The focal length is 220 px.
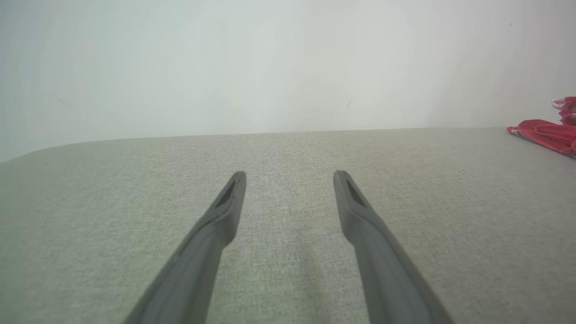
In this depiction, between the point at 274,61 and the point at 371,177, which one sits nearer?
the point at 371,177

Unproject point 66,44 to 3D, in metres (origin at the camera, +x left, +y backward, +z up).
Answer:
(0.401, -0.365, 0.229)

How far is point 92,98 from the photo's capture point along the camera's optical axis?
1.371ft

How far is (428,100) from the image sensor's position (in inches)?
21.58

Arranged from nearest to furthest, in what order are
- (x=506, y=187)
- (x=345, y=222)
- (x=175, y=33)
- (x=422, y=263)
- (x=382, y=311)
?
(x=382, y=311), (x=345, y=222), (x=422, y=263), (x=506, y=187), (x=175, y=33)

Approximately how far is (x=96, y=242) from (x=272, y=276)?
0.439 feet

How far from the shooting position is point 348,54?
0.461 meters

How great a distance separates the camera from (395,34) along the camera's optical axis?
456mm

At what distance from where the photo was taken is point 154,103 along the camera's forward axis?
0.444m

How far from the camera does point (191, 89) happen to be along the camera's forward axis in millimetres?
443

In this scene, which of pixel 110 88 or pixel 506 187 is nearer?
pixel 506 187

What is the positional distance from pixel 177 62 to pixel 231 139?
0.231 meters

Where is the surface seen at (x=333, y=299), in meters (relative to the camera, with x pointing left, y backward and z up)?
(-0.026, -0.127, -0.076)

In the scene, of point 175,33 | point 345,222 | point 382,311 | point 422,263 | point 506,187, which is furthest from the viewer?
point 175,33

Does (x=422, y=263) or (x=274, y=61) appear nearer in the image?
(x=422, y=263)

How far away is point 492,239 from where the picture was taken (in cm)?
16.7

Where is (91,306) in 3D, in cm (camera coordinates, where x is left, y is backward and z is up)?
(11.5, -11.9, -7.9)

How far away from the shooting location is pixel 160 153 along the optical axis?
0.274 m

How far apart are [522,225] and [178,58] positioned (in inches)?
21.51

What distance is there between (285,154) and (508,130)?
459 mm

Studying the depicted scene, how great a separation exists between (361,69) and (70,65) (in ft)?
1.906

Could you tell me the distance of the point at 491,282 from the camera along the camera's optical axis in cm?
13.8

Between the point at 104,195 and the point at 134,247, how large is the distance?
89 millimetres
